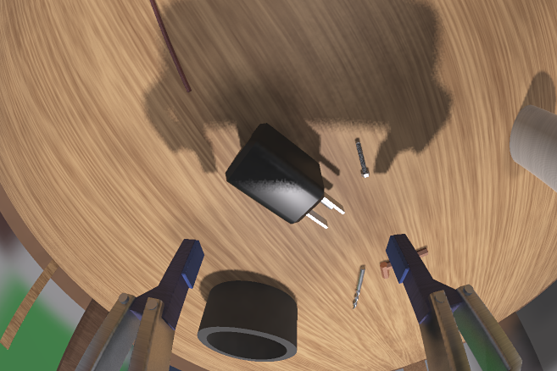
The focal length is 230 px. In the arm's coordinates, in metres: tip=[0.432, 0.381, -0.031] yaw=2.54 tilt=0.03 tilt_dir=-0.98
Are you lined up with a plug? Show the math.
Plug: pixel (280, 177)
Going straight down, the gripper lands at: (295, 194)
Offset right in the picture ≈ -0.006 m
Offset up in the picture ≈ 0.031 m
Picture right, in the arm's axes = (cos(yaw), sin(yaw)) = (cos(2.54), sin(2.54)) = (-0.824, 0.566)
Picture up, in the arm's axes = (-sin(yaw), cos(yaw)) = (-0.566, -0.824)
Move = offset right × picture right + offset up × picture up = -0.006 × (-0.824, 0.566) + 0.031 × (-0.566, -0.824) = (-0.013, -0.029) m
New position = tip + move = (0.432, 0.381) + (-0.013, -0.029) = (0.419, 0.352) m
Length of the move = √((-0.013)² + (-0.029)²) = 0.032 m
Lined up (within 0.02 m)? 0.032 ≥ 0.02, so no
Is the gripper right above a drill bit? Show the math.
Drill bit: pixel (359, 285)
Going straight down, the gripper lands at: (295, 194)
Offset right in the picture ≈ 0.055 m
Offset up in the picture ≈ -0.094 m
Picture right, in the arm's axes = (cos(yaw), sin(yaw)) = (cos(2.54), sin(2.54)) = (-0.824, 0.566)
Picture up, in the arm's axes = (-sin(yaw), cos(yaw)) = (-0.566, -0.824)
Move = offset right × picture right + offset up × picture up = 0.055 × (-0.824, 0.566) + (-0.094) × (-0.566, -0.824) = (0.008, 0.109) m
New position = tip + move = (0.432, 0.381) + (0.008, 0.109) = (0.440, 0.490) m
Length of the move = √(0.008² + 0.109²) = 0.109 m
Lined up (within 0.02 m)? 0.109 ≥ 0.02, so no
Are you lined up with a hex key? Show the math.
Hex key: pixel (387, 264)
Going straight down, the gripper lands at: (295, 194)
Offset right in the picture ≈ 0.075 m
Offset up in the picture ≈ -0.067 m
Picture right, in the arm's axes = (cos(yaw), sin(yaw)) = (cos(2.54), sin(2.54)) = (-0.824, 0.566)
Picture up, in the arm's axes = (-sin(yaw), cos(yaw)) = (-0.566, -0.824)
Move = offset right × picture right + offset up × picture up = 0.075 × (-0.824, 0.566) + (-0.067) × (-0.566, -0.824) = (-0.024, 0.098) m
New position = tip + move = (0.432, 0.381) + (-0.024, 0.098) = (0.408, 0.479) m
Length of the move = √((-0.024)² + 0.098²) = 0.101 m
Lined up (within 0.02 m)? 0.101 ≥ 0.02, so no
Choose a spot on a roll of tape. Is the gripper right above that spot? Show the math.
Roll of tape: pixel (252, 318)
Going straight down, the gripper lands at: (295, 194)
Offset right in the picture ≈ -0.036 m
Offset up in the picture ≈ -0.092 m
Picture right, in the arm's axes = (cos(yaw), sin(yaw)) = (cos(2.54), sin(2.54)) = (-0.824, 0.566)
Picture up, in the arm's axes = (-sin(yaw), cos(yaw)) = (-0.566, -0.824)
Move = offset right × picture right + offset up × picture up = -0.036 × (-0.824, 0.566) + (-0.092) × (-0.566, -0.824) = (0.082, 0.055) m
New position = tip + move = (0.432, 0.381) + (0.082, 0.055) = (0.514, 0.436) m
Length of the move = √(0.082² + 0.055²) = 0.099 m
Lined up (within 0.02 m)? 0.099 ≥ 0.02, so no
